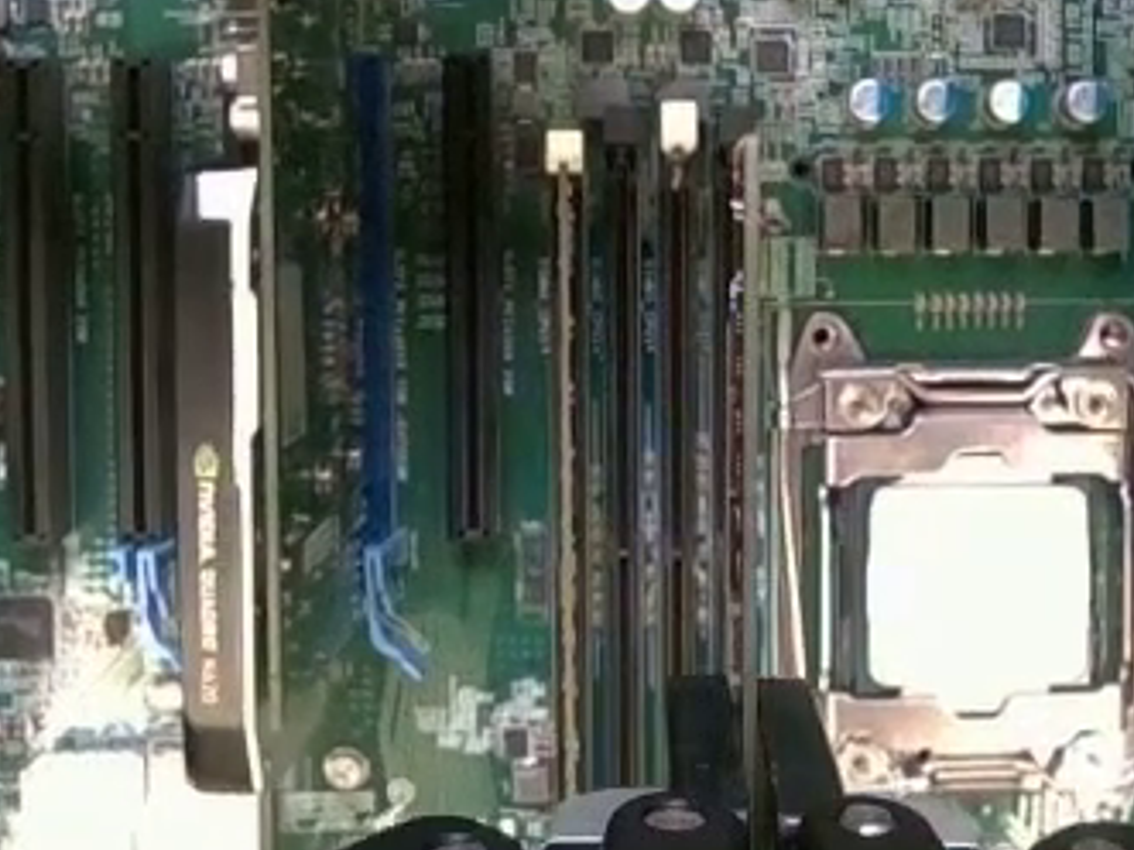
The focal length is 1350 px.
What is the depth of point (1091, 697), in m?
0.258
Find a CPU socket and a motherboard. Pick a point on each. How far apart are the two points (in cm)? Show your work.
CPU socket: at (971, 498), depth ≈ 25.6 cm
Motherboard: at (460, 293), depth ≈ 25.6 cm
Gap in the image plane ≈ 10.4 cm
Depth gap = 25.6 - 25.6 = 0.0 cm
Distance = sqrt(gap in the image plane^2 + depth gap^2) = sqrt(10.4^2 + 0.0^2) = 10.4 cm
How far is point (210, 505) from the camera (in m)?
0.187
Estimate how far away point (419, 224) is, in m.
0.257
